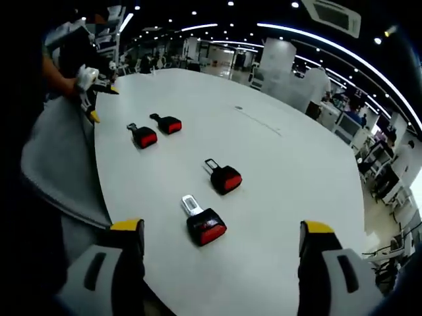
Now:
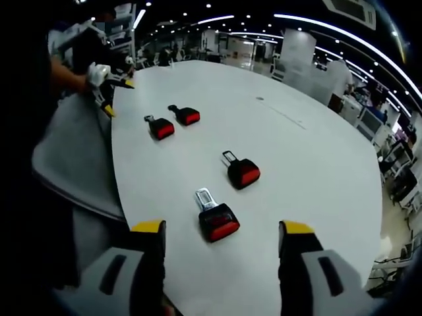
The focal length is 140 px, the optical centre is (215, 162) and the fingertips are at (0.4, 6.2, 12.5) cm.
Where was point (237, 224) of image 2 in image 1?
[224, 228]
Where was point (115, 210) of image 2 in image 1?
[102, 219]
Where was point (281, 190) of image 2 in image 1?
[263, 194]
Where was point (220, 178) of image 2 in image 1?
[203, 184]
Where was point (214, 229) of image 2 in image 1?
[202, 233]
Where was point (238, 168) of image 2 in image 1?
[220, 175]
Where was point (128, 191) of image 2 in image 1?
[114, 199]
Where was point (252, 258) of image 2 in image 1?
[240, 258]
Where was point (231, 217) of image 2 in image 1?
[218, 221]
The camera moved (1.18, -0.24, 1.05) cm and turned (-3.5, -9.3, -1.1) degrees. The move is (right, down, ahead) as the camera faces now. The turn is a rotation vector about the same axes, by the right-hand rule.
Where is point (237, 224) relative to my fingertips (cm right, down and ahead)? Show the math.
In image 1: (224, 228)
Lens distortion: small
With the camera's turn undone = (224, 228) rotated by (3.5, 9.3, 1.1) degrees = (246, 220)
Shift in x = 246 − 237 = 9 px, too small to triangulate
Depth ≈ 18.9 cm
Right of the camera ≈ 3.1 cm
Down from the camera ≈ 9.2 cm
From the fingertips = (right, down, depth) − fingertips = (3.1, 9.2, 18.9) − (0.4, 6.2, 12.5) = (2.7, 3.0, 6.4) cm
If I closed now, would that point be between the fingertips? no
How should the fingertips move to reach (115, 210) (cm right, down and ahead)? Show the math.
In image 1: (102, 219)
Lens distortion: too large to triangulate
Depth ≈ 19.4 cm
Right of the camera ≈ -18.3 cm
Down from the camera ≈ 8.7 cm
From the fingertips = (right, down, depth) − fingertips = (-18.3, 8.7, 19.4) − (0.4, 6.2, 12.5) = (-18.7, 2.5, 6.9) cm
If I closed now, would that point be between the fingertips? no
